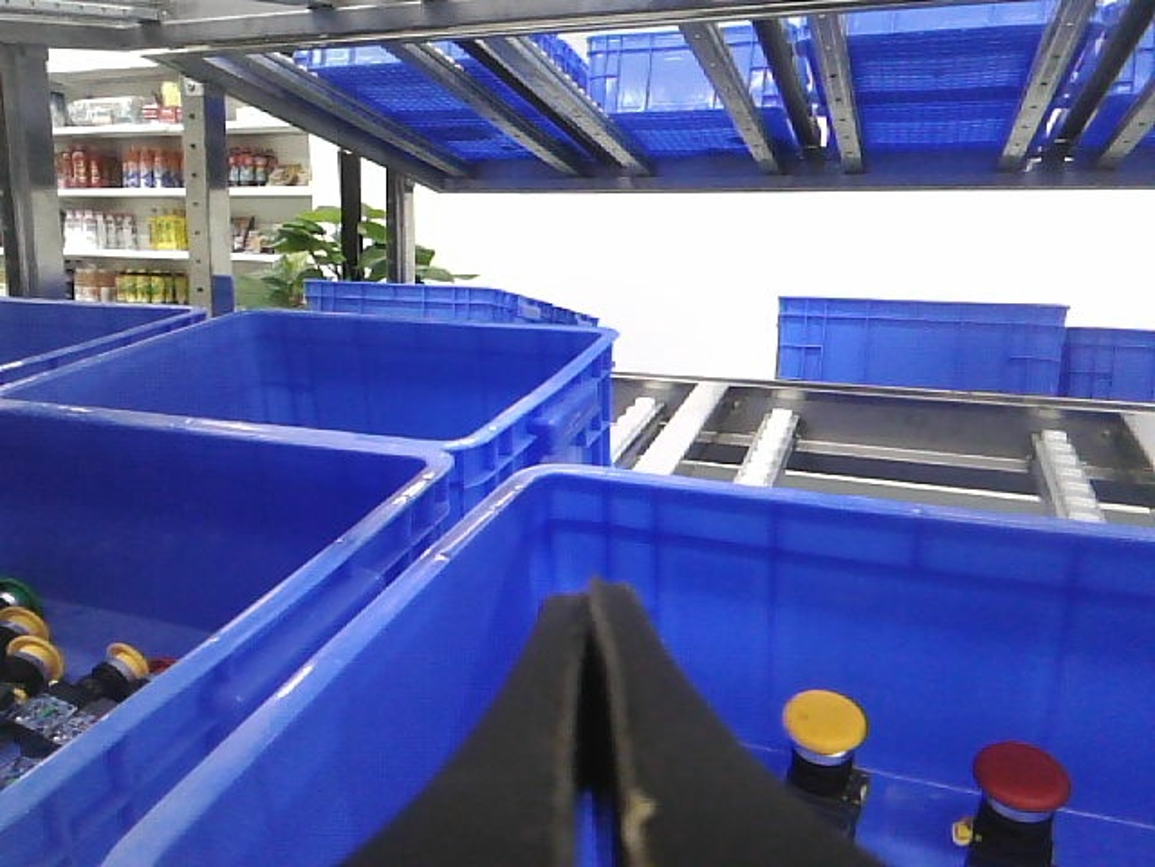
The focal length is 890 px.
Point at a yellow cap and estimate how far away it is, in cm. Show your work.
Location: (823, 721)
Opposite edges: (784, 722), (865, 722)
Apparent size = 865 - 784 = 81 px
True size ~ 3.7 cm
Distance from the camera = focal length * true size / apparent size = 890 * 3.7 / 81 = 40.7 cm
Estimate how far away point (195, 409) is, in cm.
91.5
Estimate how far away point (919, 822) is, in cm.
45.8
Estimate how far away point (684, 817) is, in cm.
6.7
